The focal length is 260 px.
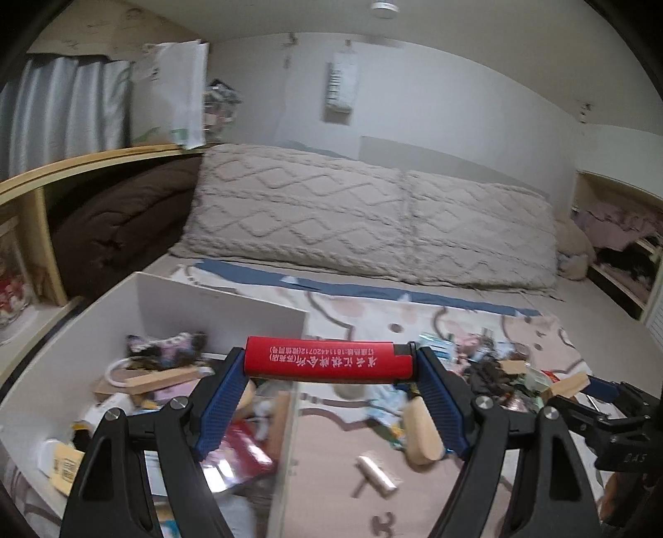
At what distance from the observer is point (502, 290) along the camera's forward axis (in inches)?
26.93

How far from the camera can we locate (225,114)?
0.72 meters

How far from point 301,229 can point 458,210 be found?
0.50m

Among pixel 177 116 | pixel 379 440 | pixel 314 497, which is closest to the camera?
pixel 314 497

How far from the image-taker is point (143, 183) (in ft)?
1.46

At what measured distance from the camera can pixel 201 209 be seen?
0.63 m

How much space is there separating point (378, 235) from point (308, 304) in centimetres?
32.0

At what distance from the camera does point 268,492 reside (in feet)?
0.49

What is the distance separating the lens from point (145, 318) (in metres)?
0.31

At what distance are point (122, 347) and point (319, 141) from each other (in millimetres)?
1107

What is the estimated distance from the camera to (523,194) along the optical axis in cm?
72.1

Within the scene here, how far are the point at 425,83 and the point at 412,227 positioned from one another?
2.619 ft

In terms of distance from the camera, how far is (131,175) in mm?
485

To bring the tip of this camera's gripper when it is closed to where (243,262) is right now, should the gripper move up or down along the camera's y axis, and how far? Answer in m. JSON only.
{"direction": "up", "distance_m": 0.093}

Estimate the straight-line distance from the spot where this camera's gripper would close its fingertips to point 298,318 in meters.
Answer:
0.17

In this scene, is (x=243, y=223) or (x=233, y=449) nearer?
(x=233, y=449)

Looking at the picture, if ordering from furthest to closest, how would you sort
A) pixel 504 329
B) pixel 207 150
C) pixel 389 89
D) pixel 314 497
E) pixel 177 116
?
pixel 389 89 → pixel 207 150 → pixel 177 116 → pixel 504 329 → pixel 314 497

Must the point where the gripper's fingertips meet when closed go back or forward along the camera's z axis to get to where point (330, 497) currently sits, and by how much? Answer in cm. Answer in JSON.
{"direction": "forward", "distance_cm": 6.1}

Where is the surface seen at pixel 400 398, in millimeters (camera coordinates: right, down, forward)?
(96, 152, 306)

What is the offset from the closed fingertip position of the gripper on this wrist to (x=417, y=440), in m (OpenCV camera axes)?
(0.098, 0.138, 0.102)

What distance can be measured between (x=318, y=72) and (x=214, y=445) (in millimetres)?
1302

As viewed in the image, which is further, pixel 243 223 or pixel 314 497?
pixel 243 223

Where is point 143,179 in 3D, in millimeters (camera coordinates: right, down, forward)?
(-444, -252, 454)

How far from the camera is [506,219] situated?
70.7cm

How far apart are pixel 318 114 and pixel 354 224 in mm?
694

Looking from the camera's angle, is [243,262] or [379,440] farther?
[243,262]

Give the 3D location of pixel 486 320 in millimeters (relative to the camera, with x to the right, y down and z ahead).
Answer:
(336, 78, 466)
